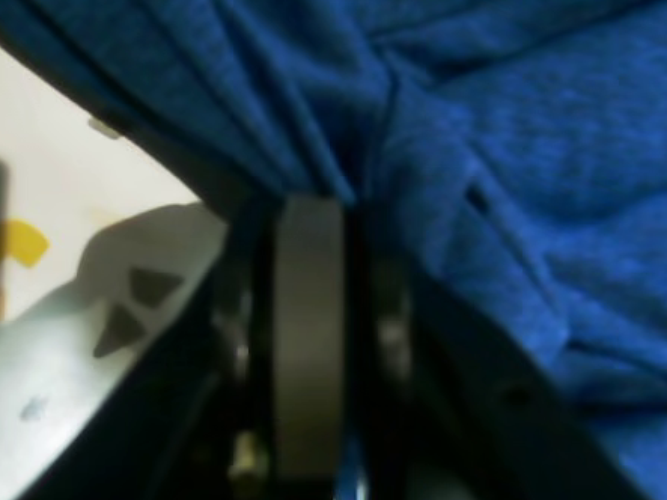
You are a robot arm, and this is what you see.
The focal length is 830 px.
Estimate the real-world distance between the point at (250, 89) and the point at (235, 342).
About 43 millimetres.
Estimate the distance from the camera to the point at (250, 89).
About 118 millimetres.
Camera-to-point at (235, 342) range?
About 88 millimetres.
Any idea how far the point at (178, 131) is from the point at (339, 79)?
About 25 millimetres.
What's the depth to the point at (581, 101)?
About 138 millimetres.
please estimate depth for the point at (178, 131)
About 122 millimetres.
